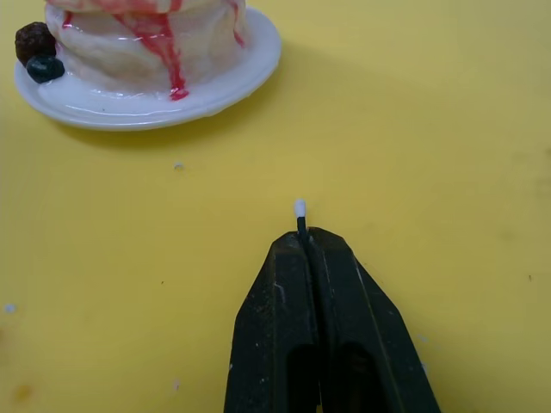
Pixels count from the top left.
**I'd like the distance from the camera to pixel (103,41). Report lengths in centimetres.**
11.9 cm

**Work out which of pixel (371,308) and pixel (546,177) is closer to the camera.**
Pixel (371,308)

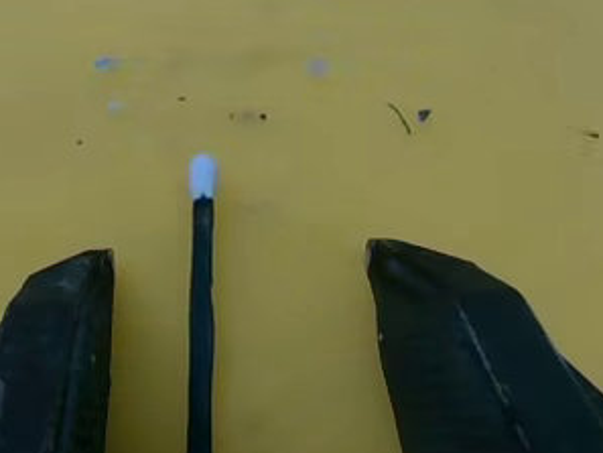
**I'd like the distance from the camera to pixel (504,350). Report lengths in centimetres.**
7.7 cm

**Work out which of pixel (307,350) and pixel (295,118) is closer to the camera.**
Pixel (307,350)

